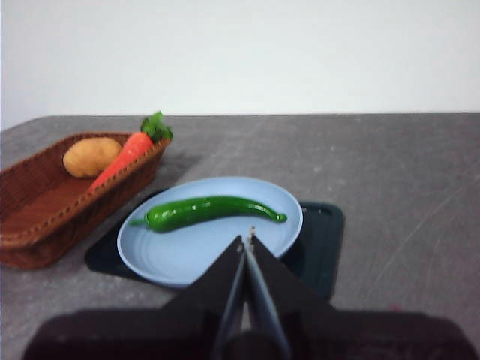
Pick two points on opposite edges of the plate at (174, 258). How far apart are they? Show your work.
Actual size ≈ 19.4 cm
Opposite edges: (120, 255), (295, 200)
Size in pixels = sqrt((295 - 120)^2 + (255 - 200)^2) = 183 px
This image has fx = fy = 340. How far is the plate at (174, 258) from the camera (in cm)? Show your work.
Distance from the camera = focal length * actual size / size in pixels = 340 * 19.4 / 183 = 36.0 cm
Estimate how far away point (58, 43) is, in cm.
84.1
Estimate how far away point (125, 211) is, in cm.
46.3
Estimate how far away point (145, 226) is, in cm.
39.3
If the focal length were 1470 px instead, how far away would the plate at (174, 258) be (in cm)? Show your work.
Distance from the camera = focal length * actual size / size in pixels = 1470 * 19.4 / 183 = 155.8 cm
